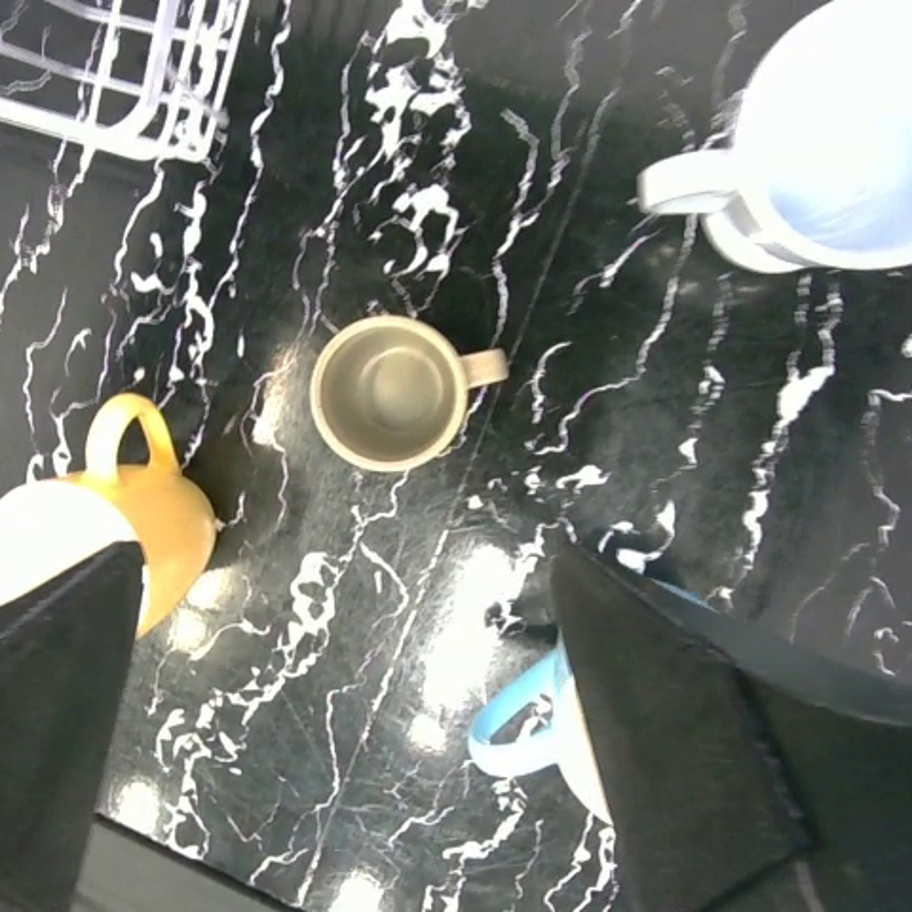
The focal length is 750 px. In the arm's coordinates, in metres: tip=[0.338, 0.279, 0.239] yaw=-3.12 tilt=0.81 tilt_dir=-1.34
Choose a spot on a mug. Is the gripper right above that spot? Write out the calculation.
Mug: pixel (392, 380)
Where the gripper would land: (449, 463)
Offset right in the image ≈ -0.027 m
Offset up in the image ≈ 0.041 m
Image right, in the arm's axes = (cos(yaw), sin(yaw)) = (cos(-3.12), sin(-3.12)) = (-1.000, -0.022)
Image up, in the arm's axes = (-sin(yaw), cos(yaw)) = (0.022, -1.000)
Move = offset right × image right + offset up × image up = -0.027 × (-1.000, -0.022) + 0.041 × (0.022, -1.000) = (0.028, -0.040) m
Goal = tip + move = (0.338, 0.279) + (0.028, -0.040) = (0.366, 0.239) m
Length of the move = √(0.028² + (-0.040)²) = 0.049 m
Lined up (within 0.02 m)? 0.049 ≥ 0.02, so no
